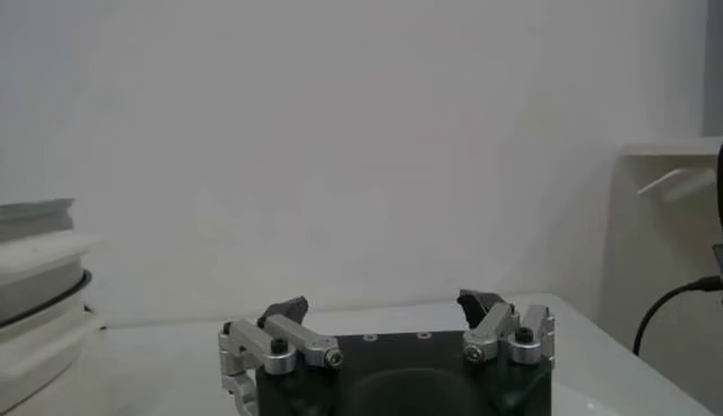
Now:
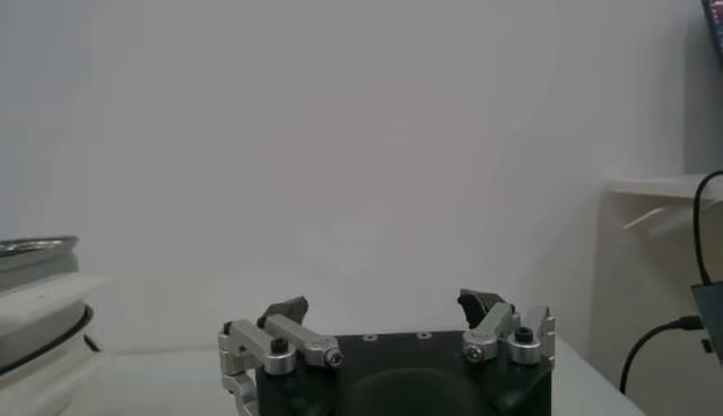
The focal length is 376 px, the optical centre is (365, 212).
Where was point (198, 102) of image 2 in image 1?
[195, 64]
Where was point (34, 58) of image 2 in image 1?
[21, 17]
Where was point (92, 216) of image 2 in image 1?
[91, 185]
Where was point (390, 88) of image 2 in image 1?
[396, 47]
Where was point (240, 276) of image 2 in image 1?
[243, 245]
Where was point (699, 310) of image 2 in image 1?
[720, 269]
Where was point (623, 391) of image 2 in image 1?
[636, 353]
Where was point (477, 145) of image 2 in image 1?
[486, 107]
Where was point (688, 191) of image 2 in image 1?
[711, 148]
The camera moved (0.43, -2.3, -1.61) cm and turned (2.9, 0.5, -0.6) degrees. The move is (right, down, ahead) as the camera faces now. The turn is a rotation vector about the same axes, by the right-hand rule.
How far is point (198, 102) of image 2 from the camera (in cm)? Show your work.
Match in image 1: (195, 64)
Lens distortion: small
With the camera's turn undone = (195, 64) rotated by (-2.9, -0.5, 0.6) degrees = (196, 83)
Disparity in y = 83 - 102 = -19 px
Pixels from centre = 83 - 212 = -129 px
Depth = (focal length * move down - pixels from centre * move ahead) / disparity = (376 * (-2.3) - (-129) * (-1.61)) / (-19) = (-864.8 - 207.69) / (-19) = -1072.49 / (-19) = 56.4 cm
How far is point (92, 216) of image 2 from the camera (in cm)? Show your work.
Match in image 1: (91, 185)
Lens distortion: small
With the camera's turn undone = (91, 185) rotated by (-2.9, -0.5, 0.6) degrees = (87, 201)
Disparity in y = 201 - 216 = -15 px
Pixels from centre = 201 - 212 = -11 px
Depth = (focal length * move down - pixels from centre * move ahead) / disparity = (376 * (-2.3) - (-11) * (-1.61)) / (-15) = (-864.8 - 17.71) / (-15) = -882.51 / (-15) = 58.8 cm
